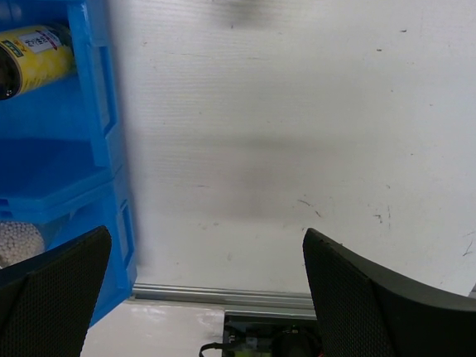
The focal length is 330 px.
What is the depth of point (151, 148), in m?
0.336
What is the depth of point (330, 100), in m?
0.299
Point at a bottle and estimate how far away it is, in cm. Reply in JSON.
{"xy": [17, 60], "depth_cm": 19.8}
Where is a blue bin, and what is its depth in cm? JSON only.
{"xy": [40, 155], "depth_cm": 30.1}
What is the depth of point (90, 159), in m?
0.297
